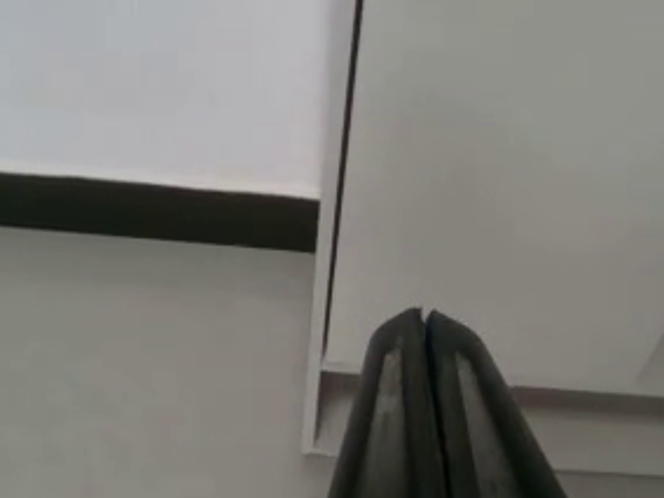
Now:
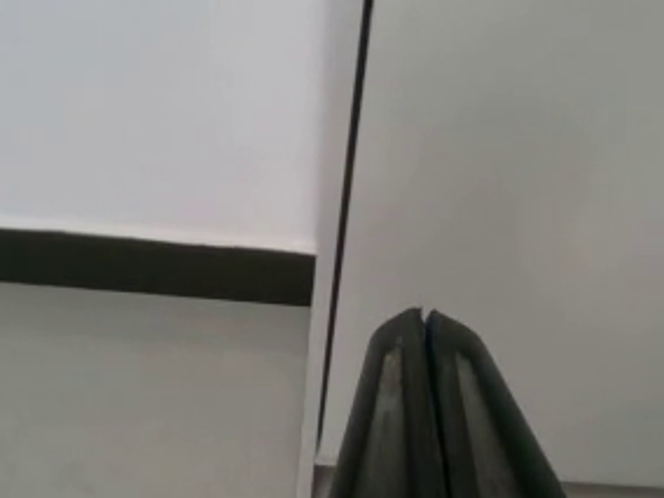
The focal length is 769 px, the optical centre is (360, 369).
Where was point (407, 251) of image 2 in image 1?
[404, 144]
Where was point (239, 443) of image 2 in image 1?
[250, 370]
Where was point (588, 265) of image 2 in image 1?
[562, 159]
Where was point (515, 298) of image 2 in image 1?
[499, 192]
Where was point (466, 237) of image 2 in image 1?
[455, 131]
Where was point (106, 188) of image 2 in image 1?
[126, 135]
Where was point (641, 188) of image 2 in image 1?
[605, 82]
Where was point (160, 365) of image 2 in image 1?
[175, 303]
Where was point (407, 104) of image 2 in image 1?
[403, 1]
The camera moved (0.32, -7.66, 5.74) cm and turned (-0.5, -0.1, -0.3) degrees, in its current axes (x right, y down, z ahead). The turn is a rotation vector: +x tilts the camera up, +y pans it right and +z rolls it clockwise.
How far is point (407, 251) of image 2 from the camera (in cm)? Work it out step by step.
Same point in image 1: (404, 144)
Lens distortion: small
Without the rotation = (404, 144) rotated by (0.5, 0.1, 0.3) degrees = (407, 137)
Parallax in y = 137 − 251 = -114 px
Pixels from centre = 137 − 369 = -232 px
Depth = (focal length × move down − pixels from centre × move ahead) ÷ parallax = (769 × (-7.66) − (-232) × 5.74) ÷ (-114) = (-5890.54 − (-1331.68)) ÷ (-114) = -4558.86 ÷ (-114) = 40.0 cm
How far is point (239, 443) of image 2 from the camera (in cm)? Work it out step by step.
Same point in image 1: (250, 370)
Lens distortion: small
Without the rotation = (250, 370) rotated by (0.5, 0.1, 0.3) degrees = (251, 363)
Parallax in y = 363 − 443 = -80 px
Pixels from centre = 363 − 369 = -6 px
Depth = (focal length × move down − pixels from centre × move ahead) ÷ parallax = (769 × (-7.66) − (-6) × 5.74) ÷ (-80) = (-5890.54 − (-34.44)) ÷ (-80) = -5856.1 ÷ (-80) = 73.2 cm
